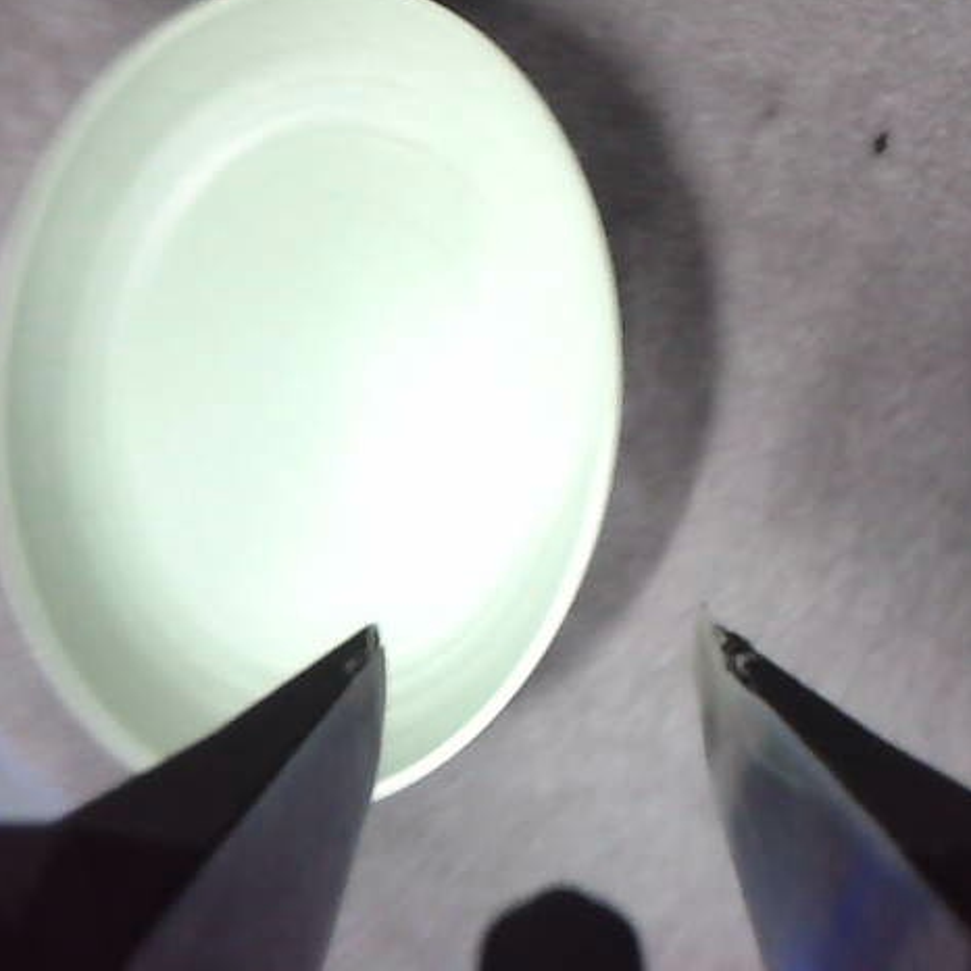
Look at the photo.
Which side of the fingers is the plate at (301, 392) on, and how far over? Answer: left 6.6 cm
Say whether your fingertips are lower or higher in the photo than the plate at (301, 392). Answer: lower
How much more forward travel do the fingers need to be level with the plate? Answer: about 13.8 cm
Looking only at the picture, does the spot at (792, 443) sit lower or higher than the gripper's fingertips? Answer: higher
